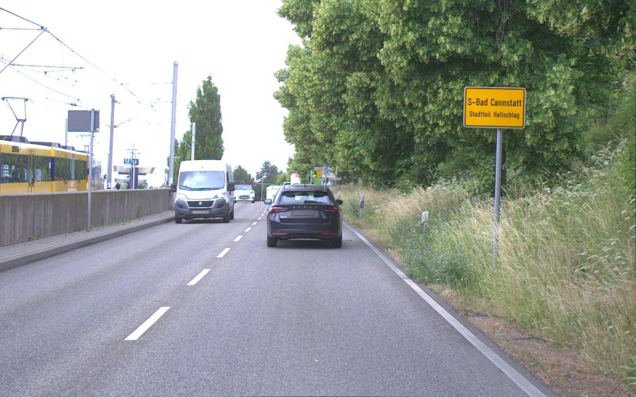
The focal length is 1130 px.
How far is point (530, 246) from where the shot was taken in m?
16.3

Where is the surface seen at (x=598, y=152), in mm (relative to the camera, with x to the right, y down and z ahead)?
(5535, -814, 22212)

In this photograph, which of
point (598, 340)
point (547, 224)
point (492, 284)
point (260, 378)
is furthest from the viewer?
point (547, 224)

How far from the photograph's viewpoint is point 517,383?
8921mm

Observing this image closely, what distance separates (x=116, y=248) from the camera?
26.0 meters

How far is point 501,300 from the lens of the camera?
50.1ft

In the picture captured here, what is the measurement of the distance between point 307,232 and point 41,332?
45.2 ft

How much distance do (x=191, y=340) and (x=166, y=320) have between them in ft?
5.39

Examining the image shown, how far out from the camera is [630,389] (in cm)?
871

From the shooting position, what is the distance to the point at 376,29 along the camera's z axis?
76.8 ft

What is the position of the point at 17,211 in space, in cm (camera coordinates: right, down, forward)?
(-616, 35, 2342)

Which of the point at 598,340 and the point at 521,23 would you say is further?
the point at 521,23

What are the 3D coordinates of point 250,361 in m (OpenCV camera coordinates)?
(-0.57, 1.43, 9.78)

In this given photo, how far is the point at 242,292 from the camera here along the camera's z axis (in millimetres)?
15845

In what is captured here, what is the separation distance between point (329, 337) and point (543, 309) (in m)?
2.75

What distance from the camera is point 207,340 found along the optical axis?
11111 millimetres

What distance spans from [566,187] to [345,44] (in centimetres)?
545

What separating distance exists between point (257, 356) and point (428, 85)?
45.2 ft

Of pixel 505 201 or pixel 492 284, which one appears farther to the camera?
pixel 505 201

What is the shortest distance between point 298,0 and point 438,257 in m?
23.9

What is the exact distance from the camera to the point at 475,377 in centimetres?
911

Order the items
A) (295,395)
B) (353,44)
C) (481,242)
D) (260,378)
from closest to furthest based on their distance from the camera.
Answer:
(295,395)
(260,378)
(481,242)
(353,44)

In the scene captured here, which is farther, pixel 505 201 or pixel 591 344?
pixel 505 201
